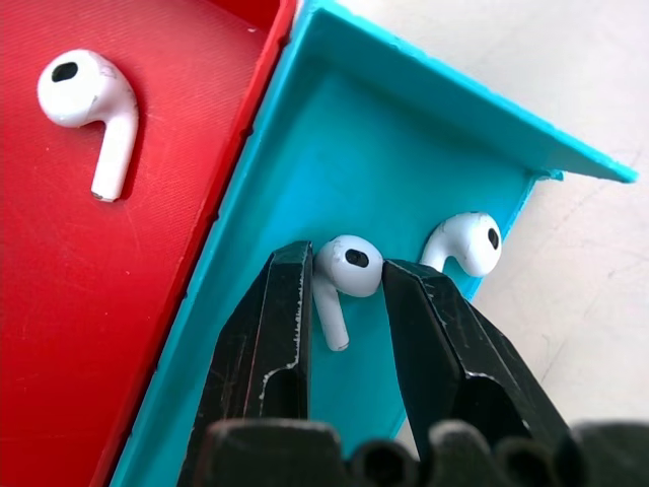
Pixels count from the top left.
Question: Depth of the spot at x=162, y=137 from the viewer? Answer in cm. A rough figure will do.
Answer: approximately 10 centimetres

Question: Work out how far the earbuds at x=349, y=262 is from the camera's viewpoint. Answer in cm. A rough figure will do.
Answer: approximately 9 centimetres

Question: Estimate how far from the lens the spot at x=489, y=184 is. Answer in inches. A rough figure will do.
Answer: approximately 4 inches

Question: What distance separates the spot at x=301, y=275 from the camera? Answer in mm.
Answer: approximately 77 millimetres

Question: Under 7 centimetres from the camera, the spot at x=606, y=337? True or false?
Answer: false

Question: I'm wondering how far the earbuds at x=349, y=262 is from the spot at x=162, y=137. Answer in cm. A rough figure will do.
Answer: approximately 5 centimetres

